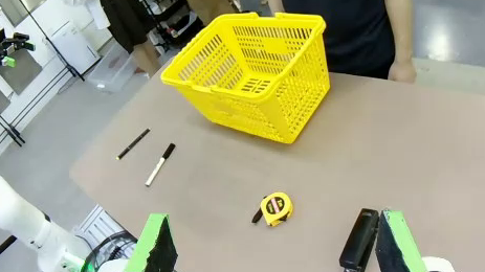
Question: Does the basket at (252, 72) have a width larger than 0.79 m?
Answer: No.

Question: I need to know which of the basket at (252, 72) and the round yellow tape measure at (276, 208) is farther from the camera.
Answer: The basket.

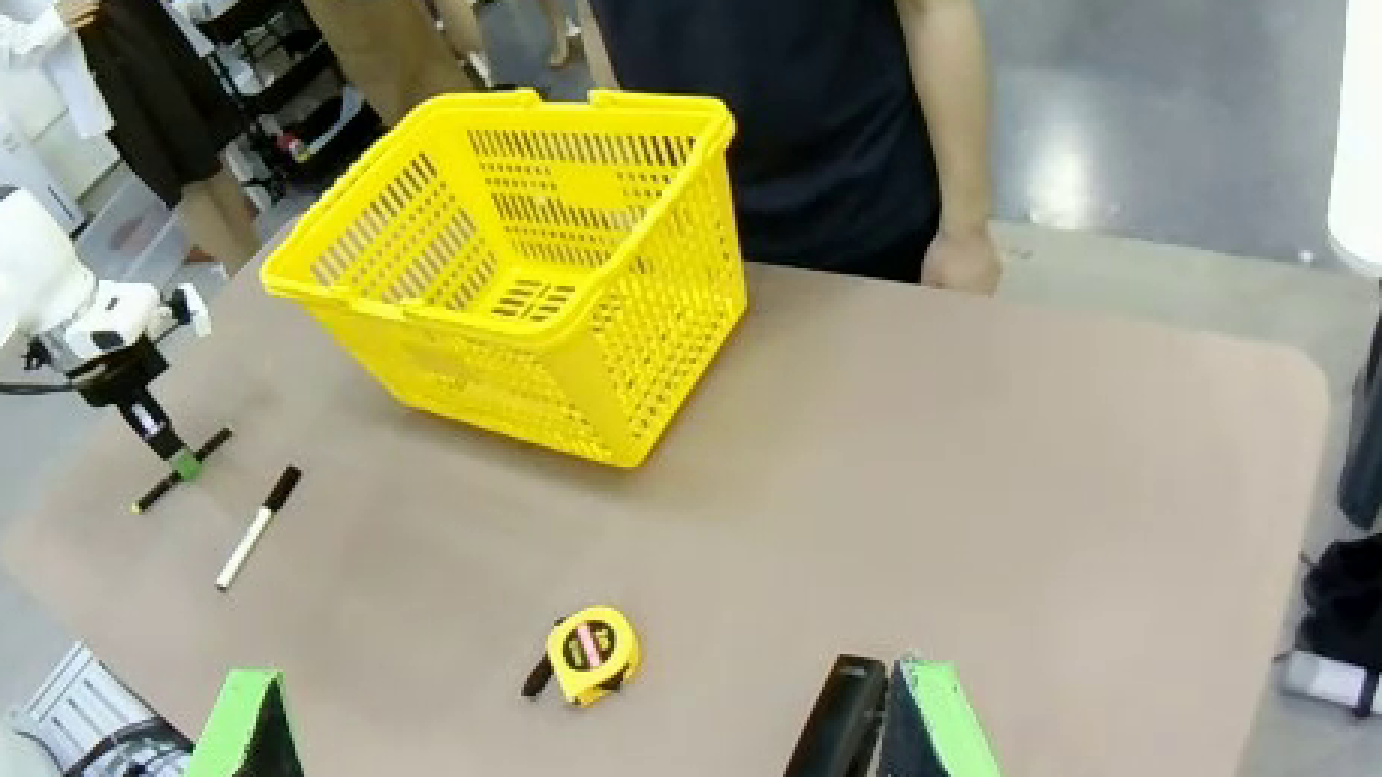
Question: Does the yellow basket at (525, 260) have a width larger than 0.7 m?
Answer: No.

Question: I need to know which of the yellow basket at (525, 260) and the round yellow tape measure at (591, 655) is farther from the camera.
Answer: The yellow basket.

